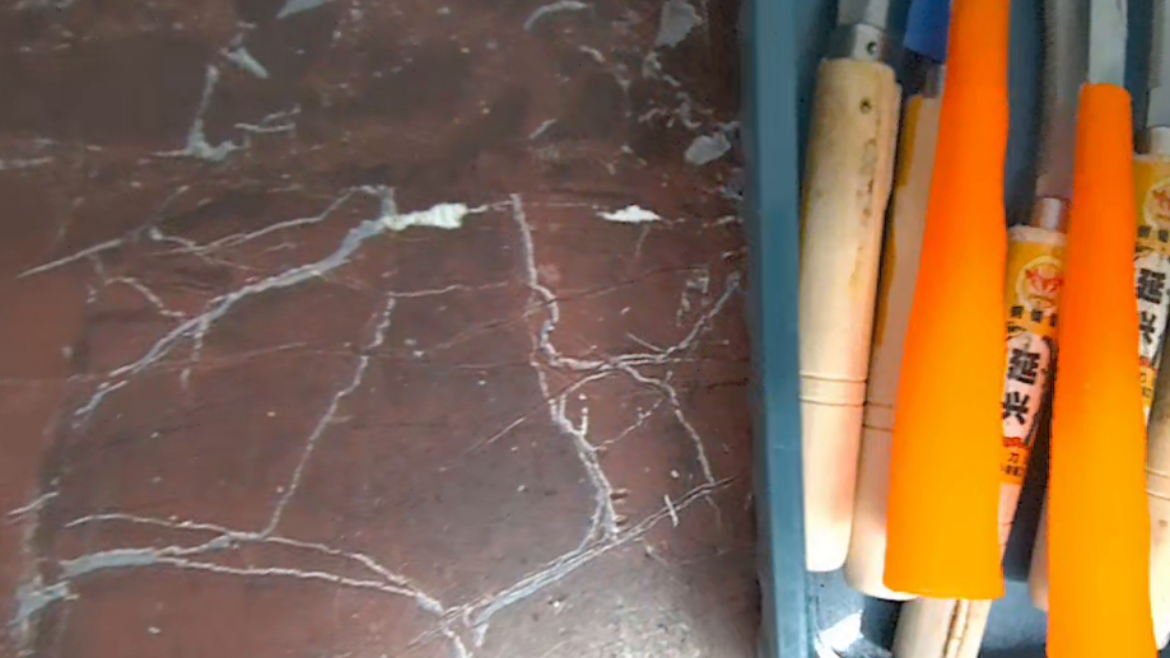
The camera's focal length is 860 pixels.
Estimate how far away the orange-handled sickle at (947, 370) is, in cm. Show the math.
Actual span ~ 13.8 cm
Edge pixels: (944, 596), (952, 6)
Span in pixels = sqrt((952 - 944)**2 + (596 - 6)**2) = 590 px
Depth = focal length * actual span / span in pixels = 860 * 13.8 / 590 = 20.1 cm
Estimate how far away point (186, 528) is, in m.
0.22
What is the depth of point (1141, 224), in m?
0.24
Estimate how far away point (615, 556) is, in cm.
24.9
